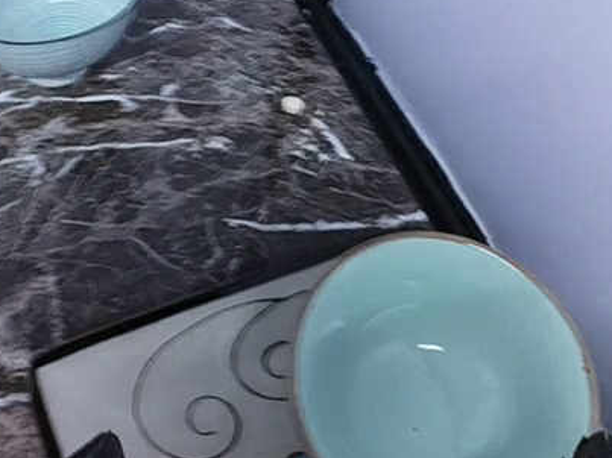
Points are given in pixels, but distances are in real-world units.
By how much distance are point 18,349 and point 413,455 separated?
177 millimetres

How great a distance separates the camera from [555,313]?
19.3 cm

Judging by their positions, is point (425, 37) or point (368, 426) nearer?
point (368, 426)

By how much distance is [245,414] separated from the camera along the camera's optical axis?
20.8 cm

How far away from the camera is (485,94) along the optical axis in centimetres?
35.1

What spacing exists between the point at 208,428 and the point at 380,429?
7.0cm

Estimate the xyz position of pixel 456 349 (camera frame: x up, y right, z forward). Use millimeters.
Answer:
(-52, 64, 212)

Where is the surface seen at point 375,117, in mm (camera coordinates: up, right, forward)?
(82, 51, 373)

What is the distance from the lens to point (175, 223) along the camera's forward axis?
0.876 feet

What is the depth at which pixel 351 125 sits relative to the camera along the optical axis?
33.9cm

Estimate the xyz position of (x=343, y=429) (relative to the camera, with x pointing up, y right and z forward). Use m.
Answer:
(-0.075, 0.013, 0.183)

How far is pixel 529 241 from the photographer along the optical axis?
34.0 centimetres

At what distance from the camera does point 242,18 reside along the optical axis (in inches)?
15.20

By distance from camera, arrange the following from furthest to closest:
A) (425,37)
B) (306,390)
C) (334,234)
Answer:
1. (425,37)
2. (334,234)
3. (306,390)

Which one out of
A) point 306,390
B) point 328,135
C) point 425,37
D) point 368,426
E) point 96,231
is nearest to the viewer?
point 306,390

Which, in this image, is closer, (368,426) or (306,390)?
(306,390)

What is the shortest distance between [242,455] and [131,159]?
0.568 ft

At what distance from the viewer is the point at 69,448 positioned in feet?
0.58

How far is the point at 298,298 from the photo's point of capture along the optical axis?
240 mm

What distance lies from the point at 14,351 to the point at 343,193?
0.649ft

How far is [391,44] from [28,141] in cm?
31.4

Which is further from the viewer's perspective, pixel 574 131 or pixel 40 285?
pixel 574 131

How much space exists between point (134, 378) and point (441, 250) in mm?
136
